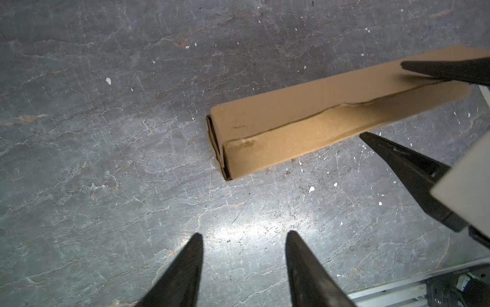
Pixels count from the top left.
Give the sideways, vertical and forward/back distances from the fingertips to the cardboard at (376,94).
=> 10.2 centimeters to the right, 6.2 centimeters up, 7.0 centimeters forward.
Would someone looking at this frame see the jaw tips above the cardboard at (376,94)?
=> No.
